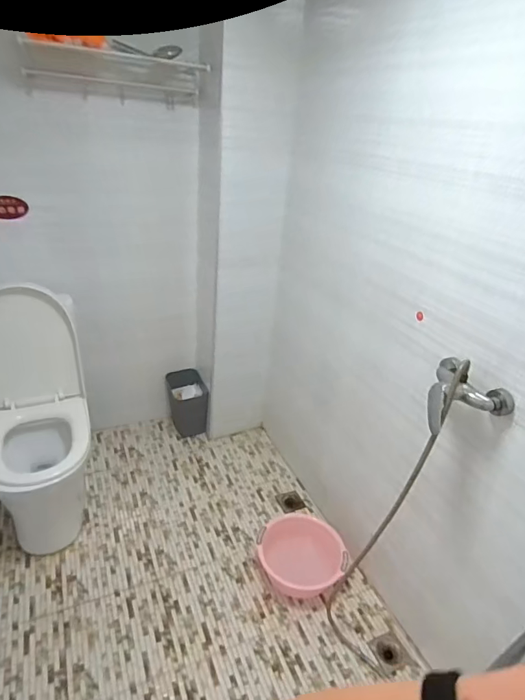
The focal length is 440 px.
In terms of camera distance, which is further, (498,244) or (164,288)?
(164,288)

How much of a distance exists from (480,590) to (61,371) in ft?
4.69

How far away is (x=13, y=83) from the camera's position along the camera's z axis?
52.03 inches

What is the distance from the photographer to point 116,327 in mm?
1893

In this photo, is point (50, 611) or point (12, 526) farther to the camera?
point (12, 526)

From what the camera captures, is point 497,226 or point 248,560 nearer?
point 497,226

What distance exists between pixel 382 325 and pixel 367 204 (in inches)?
13.58

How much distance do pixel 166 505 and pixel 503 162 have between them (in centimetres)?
150.2

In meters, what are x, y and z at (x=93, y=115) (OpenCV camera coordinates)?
(-0.570, -0.788, 1.482)

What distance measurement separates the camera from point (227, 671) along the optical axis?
1.22 m

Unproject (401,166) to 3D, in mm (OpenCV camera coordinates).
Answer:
(352, -465, 1115)

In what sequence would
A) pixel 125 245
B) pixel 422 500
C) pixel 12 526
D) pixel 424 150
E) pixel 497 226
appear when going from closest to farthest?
pixel 497 226 < pixel 424 150 < pixel 422 500 < pixel 12 526 < pixel 125 245

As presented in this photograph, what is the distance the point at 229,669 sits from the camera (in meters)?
1.22

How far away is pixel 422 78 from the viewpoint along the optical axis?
1043mm

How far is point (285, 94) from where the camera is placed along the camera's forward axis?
4.831ft

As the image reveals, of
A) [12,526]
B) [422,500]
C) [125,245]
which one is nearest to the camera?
[422,500]

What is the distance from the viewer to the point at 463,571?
116.0cm

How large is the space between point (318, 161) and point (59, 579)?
1528 millimetres

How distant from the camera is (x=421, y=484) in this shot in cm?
120.2

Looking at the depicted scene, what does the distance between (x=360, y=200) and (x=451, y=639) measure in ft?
4.12

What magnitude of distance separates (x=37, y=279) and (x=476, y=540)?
5.371 feet

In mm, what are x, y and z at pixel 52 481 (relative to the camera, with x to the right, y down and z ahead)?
(-655, 410, 1371)

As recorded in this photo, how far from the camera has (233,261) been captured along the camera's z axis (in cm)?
165.6
